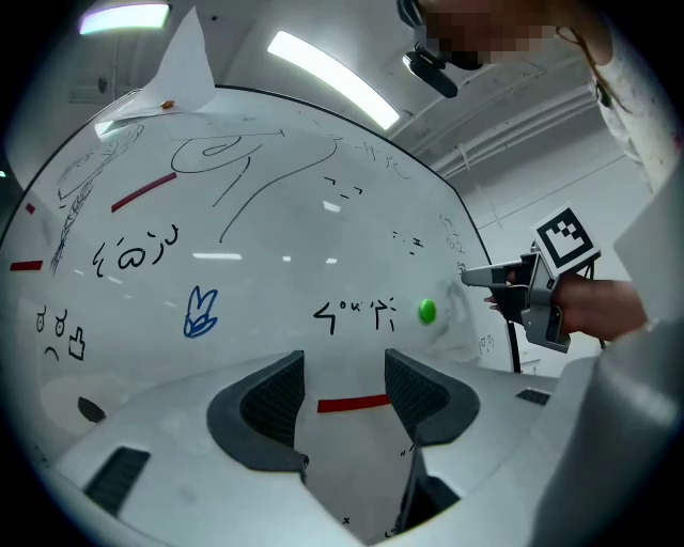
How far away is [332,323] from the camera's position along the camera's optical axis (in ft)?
0.443

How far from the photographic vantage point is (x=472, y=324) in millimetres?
244

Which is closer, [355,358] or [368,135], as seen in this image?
[355,358]

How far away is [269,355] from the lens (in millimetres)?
103

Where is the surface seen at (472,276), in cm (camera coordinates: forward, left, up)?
(20.4, -19.2, -0.5)

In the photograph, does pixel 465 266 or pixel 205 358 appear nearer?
pixel 205 358

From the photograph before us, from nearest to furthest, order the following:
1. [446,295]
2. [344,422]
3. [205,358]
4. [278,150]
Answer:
1. [205,358]
2. [344,422]
3. [278,150]
4. [446,295]

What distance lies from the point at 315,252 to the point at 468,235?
1.598 ft

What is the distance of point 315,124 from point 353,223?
0.880 feet

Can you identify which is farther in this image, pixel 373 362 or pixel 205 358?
pixel 373 362

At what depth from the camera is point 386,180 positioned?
28.2 centimetres

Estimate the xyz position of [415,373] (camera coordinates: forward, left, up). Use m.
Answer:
(0.064, -0.033, -0.047)

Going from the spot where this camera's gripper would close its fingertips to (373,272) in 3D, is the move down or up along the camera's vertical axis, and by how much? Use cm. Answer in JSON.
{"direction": "up", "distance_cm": 5.3}

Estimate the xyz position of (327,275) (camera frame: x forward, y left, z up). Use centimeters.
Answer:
(15.0, 1.5, -0.2)

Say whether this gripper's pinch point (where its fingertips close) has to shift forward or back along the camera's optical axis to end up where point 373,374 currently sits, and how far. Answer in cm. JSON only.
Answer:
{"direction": "forward", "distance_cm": 2.2}

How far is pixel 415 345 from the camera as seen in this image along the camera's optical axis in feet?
0.543

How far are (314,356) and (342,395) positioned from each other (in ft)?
0.137

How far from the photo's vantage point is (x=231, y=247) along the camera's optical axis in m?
0.118

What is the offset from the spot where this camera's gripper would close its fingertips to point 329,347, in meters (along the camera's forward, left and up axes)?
(0.015, 0.020, -0.008)

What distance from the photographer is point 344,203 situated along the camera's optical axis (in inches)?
7.83

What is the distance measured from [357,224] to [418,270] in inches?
4.23

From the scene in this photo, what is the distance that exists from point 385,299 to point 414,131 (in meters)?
2.654

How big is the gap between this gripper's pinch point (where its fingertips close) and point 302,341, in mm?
41

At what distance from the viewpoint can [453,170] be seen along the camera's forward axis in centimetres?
153.1

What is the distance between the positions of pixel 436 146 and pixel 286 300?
9.043 ft

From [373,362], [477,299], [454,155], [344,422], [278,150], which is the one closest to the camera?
[344,422]

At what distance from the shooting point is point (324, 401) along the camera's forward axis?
0.106 metres
